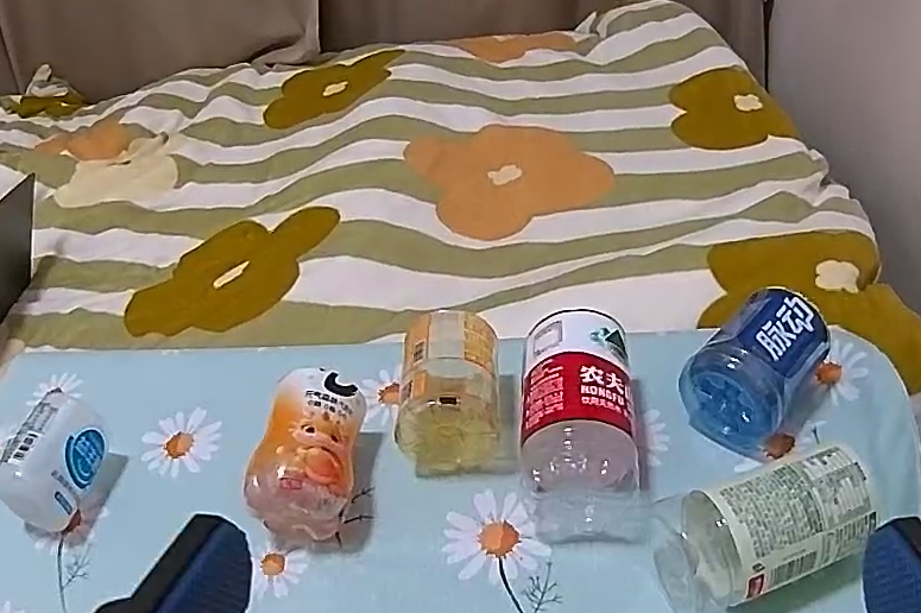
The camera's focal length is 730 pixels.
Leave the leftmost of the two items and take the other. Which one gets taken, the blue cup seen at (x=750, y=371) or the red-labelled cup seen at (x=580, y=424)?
the blue cup
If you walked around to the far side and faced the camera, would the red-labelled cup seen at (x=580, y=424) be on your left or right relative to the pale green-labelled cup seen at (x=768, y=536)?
right
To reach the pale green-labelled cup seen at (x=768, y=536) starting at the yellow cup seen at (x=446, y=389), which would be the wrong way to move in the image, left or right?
left
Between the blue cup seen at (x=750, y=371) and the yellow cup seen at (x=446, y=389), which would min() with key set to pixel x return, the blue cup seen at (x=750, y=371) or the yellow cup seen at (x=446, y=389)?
the yellow cup
